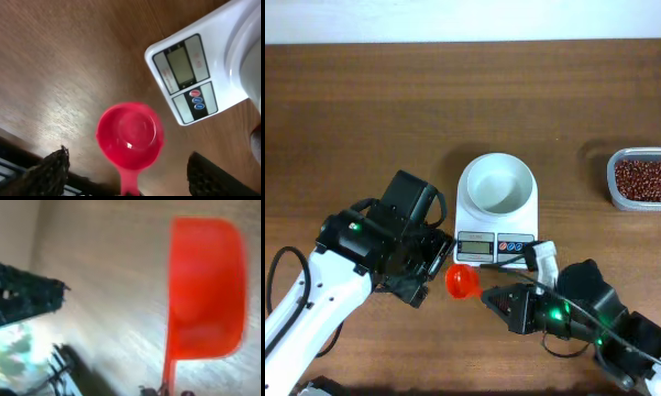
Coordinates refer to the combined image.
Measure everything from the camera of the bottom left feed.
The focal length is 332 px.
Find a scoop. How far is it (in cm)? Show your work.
Pixel: (206, 286)
Edges: (168, 306), (245, 310)
Size in the image = √((245 − 168)² + (310 − 306)²) = 77 px
Actual size ≈ 2.7 cm
Depth = focal length × actual size / size in the image = 332 × 2.7 / 77 = 11.6 cm
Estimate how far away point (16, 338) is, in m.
2.425
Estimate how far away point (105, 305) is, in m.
0.427
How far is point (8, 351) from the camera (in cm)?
242.1
